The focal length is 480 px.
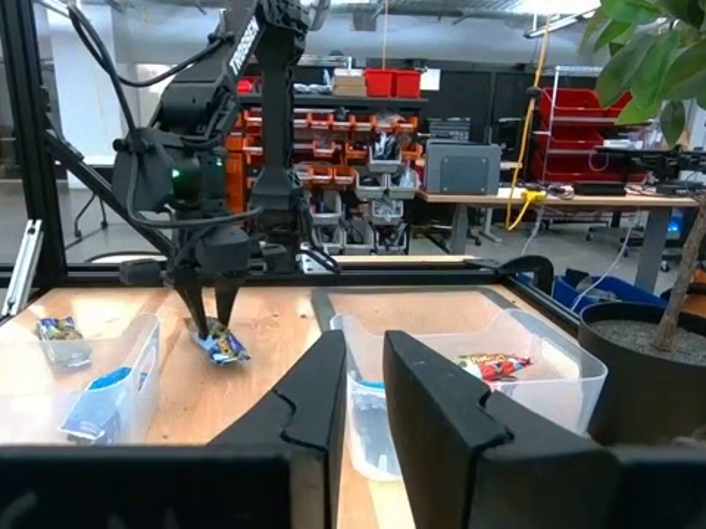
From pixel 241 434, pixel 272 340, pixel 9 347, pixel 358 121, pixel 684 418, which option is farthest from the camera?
pixel 358 121

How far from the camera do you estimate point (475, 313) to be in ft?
2.25

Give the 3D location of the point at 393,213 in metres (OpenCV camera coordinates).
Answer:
(0.202, -0.260, 2.471)

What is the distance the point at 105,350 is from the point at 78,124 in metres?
4.78

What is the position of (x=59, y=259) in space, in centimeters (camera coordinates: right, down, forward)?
(-43.6, -0.8, 67.3)

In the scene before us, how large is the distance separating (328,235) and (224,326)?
206.1 cm

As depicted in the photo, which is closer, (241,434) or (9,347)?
(241,434)

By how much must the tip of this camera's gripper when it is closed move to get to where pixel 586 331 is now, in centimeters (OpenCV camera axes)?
(18.8, 3.6, 29.3)

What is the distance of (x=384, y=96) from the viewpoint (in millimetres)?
2448

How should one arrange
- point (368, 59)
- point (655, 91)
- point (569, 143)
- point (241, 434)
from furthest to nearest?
point (368, 59), point (569, 143), point (655, 91), point (241, 434)

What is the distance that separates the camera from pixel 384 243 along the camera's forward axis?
100.48 inches

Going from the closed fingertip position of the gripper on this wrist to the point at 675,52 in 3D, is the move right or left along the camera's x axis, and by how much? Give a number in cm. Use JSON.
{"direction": "right", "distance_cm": 17.8}

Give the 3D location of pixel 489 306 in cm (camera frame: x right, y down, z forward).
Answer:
(19.8, 6.2, 71.4)

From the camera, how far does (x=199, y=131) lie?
0.47 metres

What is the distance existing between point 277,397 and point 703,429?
1.365 feet

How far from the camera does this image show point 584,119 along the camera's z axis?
3.35 metres

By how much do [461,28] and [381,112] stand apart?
2.39 metres

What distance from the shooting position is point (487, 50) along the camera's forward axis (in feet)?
14.22

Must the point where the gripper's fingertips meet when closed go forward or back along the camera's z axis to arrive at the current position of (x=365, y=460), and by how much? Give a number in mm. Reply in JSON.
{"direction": "forward", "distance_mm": 258}

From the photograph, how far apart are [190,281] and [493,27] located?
4586mm

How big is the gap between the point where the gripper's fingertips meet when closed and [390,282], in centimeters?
68.7

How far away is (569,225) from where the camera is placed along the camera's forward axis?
458.3 cm

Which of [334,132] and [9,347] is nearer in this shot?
[9,347]

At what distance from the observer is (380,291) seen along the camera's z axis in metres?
0.76

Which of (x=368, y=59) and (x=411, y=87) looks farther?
(x=368, y=59)

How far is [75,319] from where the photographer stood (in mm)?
589

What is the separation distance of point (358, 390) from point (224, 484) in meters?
0.41
